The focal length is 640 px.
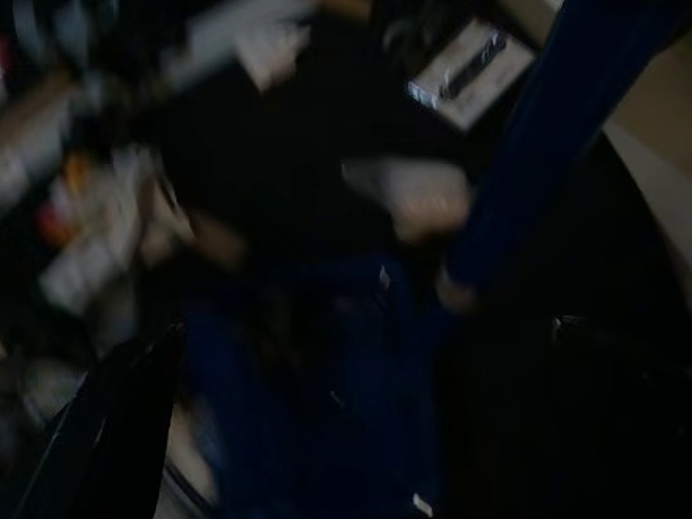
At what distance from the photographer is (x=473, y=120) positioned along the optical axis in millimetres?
626

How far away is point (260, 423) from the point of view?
563 mm

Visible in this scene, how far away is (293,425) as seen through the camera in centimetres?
56.2

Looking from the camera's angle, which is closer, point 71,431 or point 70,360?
point 71,431

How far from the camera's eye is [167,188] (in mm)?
594

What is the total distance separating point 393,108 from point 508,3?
16.1cm

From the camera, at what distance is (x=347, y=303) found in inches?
22.89

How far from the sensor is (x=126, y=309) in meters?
0.59

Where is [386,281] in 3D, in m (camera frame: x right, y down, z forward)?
(0.034, 0.018, 0.540)

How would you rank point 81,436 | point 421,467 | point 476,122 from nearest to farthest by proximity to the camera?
point 81,436, point 421,467, point 476,122

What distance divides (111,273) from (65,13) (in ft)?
1.02

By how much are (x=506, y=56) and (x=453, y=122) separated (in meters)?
0.09

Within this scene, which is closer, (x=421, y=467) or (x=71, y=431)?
(x=71, y=431)

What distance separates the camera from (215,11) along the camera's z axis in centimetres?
67.5

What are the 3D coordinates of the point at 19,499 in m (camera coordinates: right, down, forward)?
(-0.035, 0.025, 0.067)

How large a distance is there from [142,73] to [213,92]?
0.248ft

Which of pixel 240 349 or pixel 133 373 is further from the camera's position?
pixel 240 349

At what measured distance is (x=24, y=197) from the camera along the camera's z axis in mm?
625

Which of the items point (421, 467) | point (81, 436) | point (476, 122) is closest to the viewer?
point (81, 436)

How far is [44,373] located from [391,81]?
43.4 centimetres

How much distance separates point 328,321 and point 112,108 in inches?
11.66

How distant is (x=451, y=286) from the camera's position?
0.732ft

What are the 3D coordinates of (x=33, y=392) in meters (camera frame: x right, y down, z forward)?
(-0.284, 0.120, 0.572)
